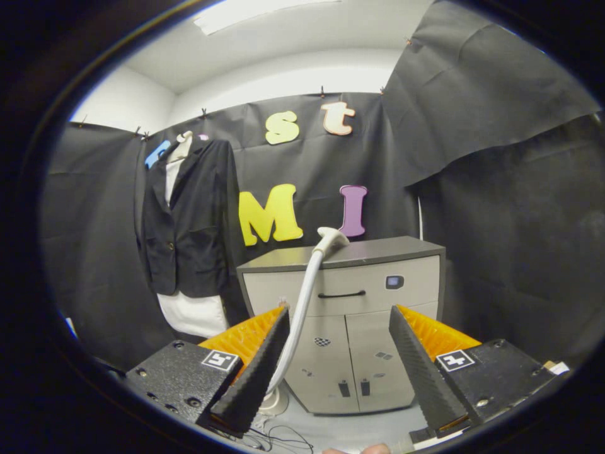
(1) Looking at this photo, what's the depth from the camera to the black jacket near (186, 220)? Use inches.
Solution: 23.2 inches
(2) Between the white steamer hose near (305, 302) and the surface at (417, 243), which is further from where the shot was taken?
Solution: the surface at (417, 243)
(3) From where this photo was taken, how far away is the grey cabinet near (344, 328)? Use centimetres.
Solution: 45.4 centimetres
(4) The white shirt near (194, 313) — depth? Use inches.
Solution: 21.3 inches
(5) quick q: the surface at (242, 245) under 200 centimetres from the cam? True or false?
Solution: true
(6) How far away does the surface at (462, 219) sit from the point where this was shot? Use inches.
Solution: 20.4 inches
